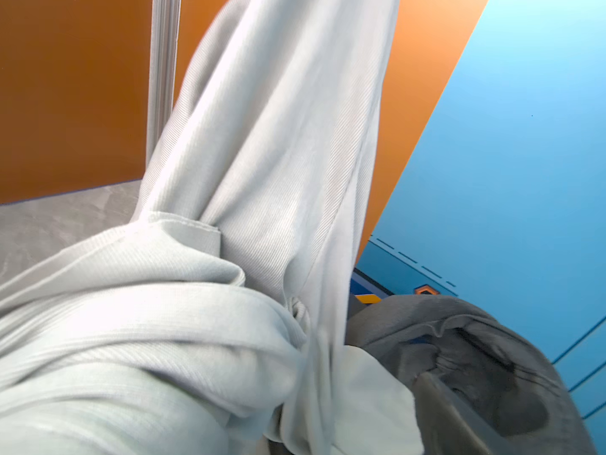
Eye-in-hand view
Question: Estimate the distance between the fingertips and the cloth at (136, 405). Tell me briefly.
Answer: Roughly 1.7 inches.

